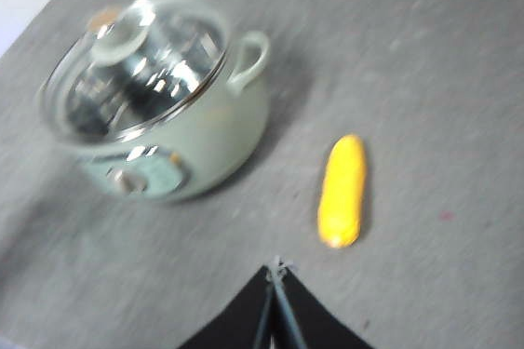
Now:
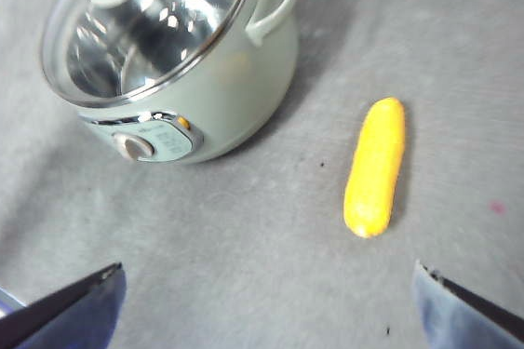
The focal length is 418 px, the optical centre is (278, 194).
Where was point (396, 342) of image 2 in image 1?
[375, 333]
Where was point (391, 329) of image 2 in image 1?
[369, 323]
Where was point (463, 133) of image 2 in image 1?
[411, 161]
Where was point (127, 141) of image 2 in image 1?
[122, 176]
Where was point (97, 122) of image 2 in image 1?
[93, 160]
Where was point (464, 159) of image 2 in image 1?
[414, 181]
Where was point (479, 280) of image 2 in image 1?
[438, 274]
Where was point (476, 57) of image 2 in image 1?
[415, 105]
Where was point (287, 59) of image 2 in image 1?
[262, 109]
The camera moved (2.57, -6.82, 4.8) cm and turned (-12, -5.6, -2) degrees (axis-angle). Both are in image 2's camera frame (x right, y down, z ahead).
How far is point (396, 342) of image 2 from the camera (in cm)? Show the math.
In image 1: (375, 333)
Lens distortion: small
Without the rotation = (375, 333) rotated by (12, 5.6, 2) degrees = (410, 247)
Disparity in y = 247 - 342 = -95 px
Pixels from centre = 247 - 194 = 53 px
Depth = (focal length * move down - pixels from centre * move ahead) / disparity = (418 * (-6.82) - 53 * 4.8) / (-95) = (-2850.76 - 254.4) / (-95) = -3105.16 / (-95) = 32.7 cm
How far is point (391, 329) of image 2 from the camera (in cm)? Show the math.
In image 1: (369, 323)
Lens distortion: small
Without the rotation = (369, 323) rotated by (12, 5.6, 2) degrees = (405, 237)
Disparity in y = 237 - 329 = -92 px
Pixels from centre = 237 - 194 = 43 px
Depth = (focal length * move down - pixels from centre * move ahead) / disparity = (418 * (-6.82) - 43 * 4.8) / (-92) = (-2850.76 - 206.4) / (-92) = -3057.16 / (-92) = 33.2 cm
